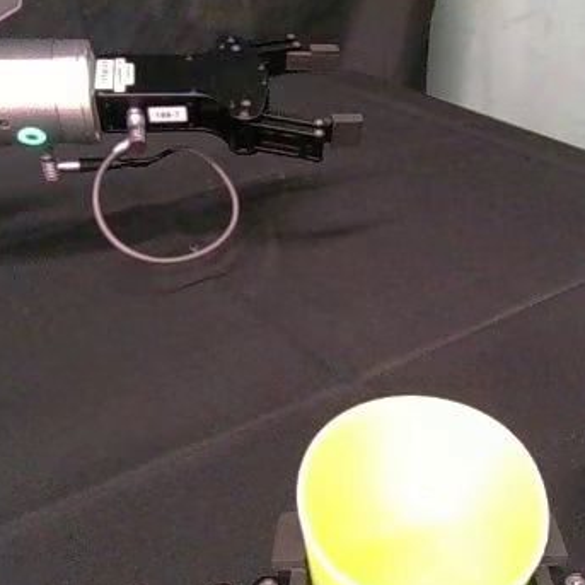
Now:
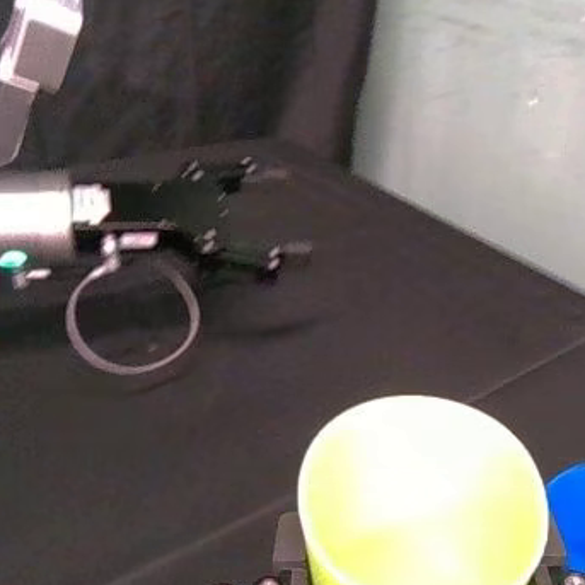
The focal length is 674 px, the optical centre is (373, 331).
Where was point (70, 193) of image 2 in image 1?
[91, 62]
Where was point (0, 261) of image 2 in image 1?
[20, 135]
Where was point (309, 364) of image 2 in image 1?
[368, 260]
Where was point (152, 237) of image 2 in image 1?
[183, 111]
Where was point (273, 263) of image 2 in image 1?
[319, 131]
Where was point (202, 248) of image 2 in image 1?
[237, 114]
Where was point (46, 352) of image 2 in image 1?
[86, 255]
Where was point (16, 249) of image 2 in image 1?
[36, 125]
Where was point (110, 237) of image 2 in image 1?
[135, 110]
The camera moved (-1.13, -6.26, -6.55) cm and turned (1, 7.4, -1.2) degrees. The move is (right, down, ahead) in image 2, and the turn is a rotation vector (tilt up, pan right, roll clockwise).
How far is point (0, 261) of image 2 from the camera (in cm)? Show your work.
In image 1: (20, 135)
Lens distortion: small
Without the rotation = (20, 135) rotated by (-1, -7.4, 1.2) degrees = (-93, 124)
Parallax in y = 124 - 261 = -137 px
Pixels from centre = 124 - 331 = -207 px
Depth = (focal length · move down - pixels from centre · move ahead) / parallax = (674 · (-6.26) - (-207) · (-6.55)) / (-137) = (-4219.24 - 1355.85) / (-137) = -5575.09 / (-137) = 40.7 cm
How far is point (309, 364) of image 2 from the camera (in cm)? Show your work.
In image 1: (368, 260)
Lens distortion: small
Without the rotation = (368, 260) rotated by (-1, -7.4, 1.2) degrees = (282, 270)
Parallax in y = 270 - 364 = -94 px
Pixels from centre = 270 - 331 = -61 px
Depth = (focal length · move down - pixels from centre · move ahead) / parallax = (674 · (-6.26) - (-61) · (-6.55)) / (-94) = (-4219.24 - 399.55) / (-94) = -4618.79 / (-94) = 49.1 cm
